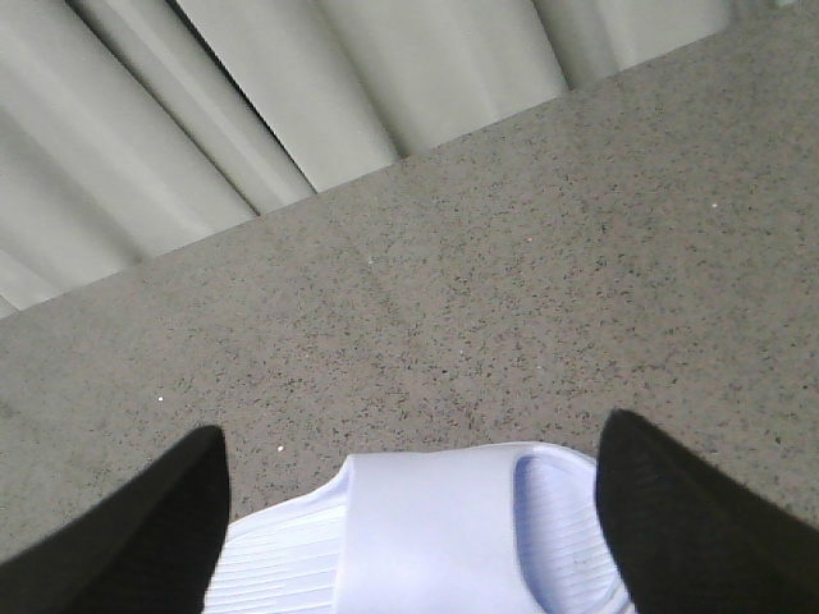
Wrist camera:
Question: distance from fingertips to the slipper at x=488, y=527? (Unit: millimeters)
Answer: 164

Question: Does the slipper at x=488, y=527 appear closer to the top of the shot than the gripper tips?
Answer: no

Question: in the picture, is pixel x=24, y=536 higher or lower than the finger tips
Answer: lower

